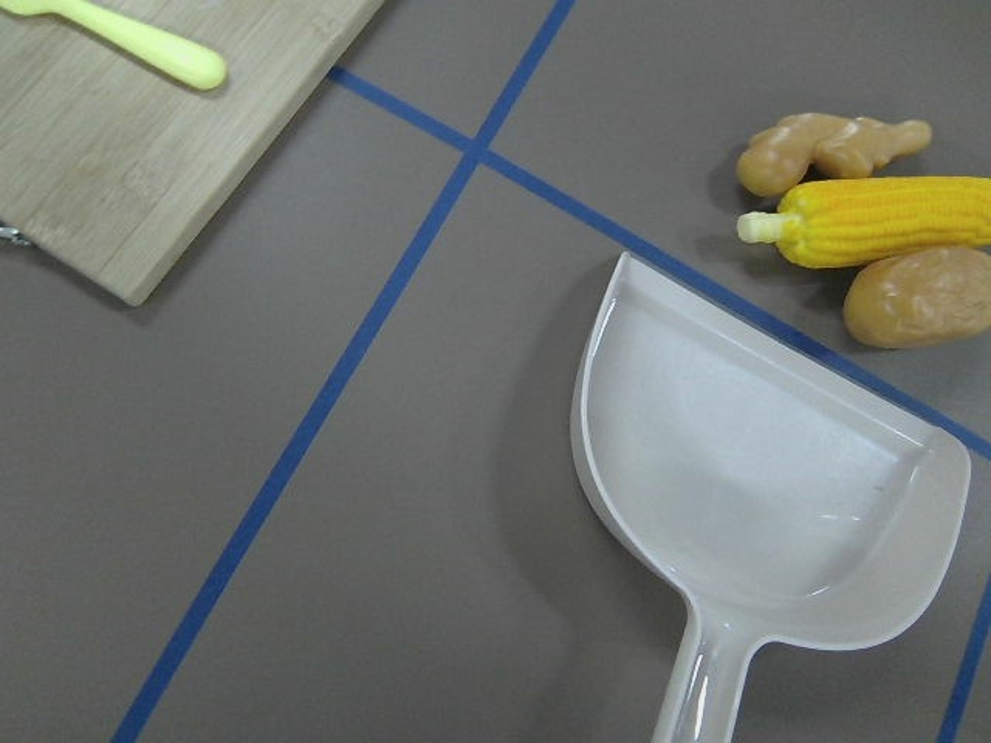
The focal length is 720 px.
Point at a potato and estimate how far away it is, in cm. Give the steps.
Position in the image: (926, 297)
Endpoints: (916, 253), (916, 345)
Span in pixels = 345 - 253 = 92 px
Actual span ≈ 5.2 cm
Distance from the camera = focal length × actual span / span in pixels = 720 × 5.2 / 92 = 40.7 cm
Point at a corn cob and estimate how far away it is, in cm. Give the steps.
Position in the image: (858, 220)
Endpoints: (862, 178), (866, 261)
Span in pixels = √((866 - 862)² + (261 - 178)²) = 83 px
Actual span ≈ 4.8 cm
Distance from the camera = focal length × actual span / span in pixels = 720 × 4.8 / 83 = 41.6 cm
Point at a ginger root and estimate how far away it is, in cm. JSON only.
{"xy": [847, 147], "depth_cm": 43.0}
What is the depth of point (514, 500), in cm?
39.1
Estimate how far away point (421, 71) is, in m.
0.43
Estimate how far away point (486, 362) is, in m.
0.40
